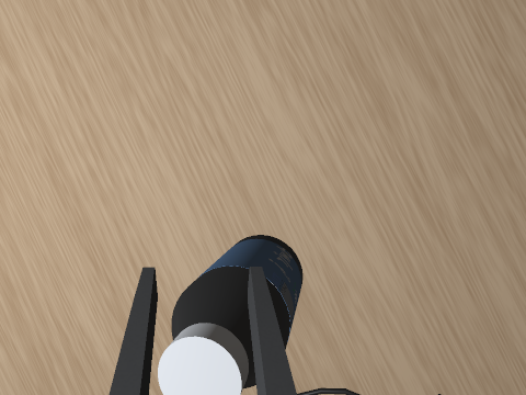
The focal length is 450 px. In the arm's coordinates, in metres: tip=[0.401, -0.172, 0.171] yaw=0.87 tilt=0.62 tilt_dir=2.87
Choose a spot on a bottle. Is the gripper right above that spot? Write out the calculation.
Bottle: at (225, 319)
Spot straight below the gripper: (266, 219)
Offset right in the picture ≈ 0.002 m
Offset up in the picture ≈ -0.021 m
Picture right, in the arm's axes = (cos(yaw), sin(yaw)) = (cos(0.87), sin(0.87)) = (0.645, 0.764)
Picture up, in the arm's axes = (-sin(yaw), cos(yaw)) = (-0.764, 0.645)
Move = offset right × picture right + offset up × picture up = 0.002 × (0.645, 0.764) + (-0.021) × (-0.764, 0.645) = (0.017, -0.012) m
Target = tip + move = (0.401, -0.172) + (0.017, -0.012) = (0.418, -0.184) m
Distance to move = √(0.017² + (-0.012)²) = 0.021 m
Lined up (within 0.02 m)? 0.021 ≥ 0.02, so no
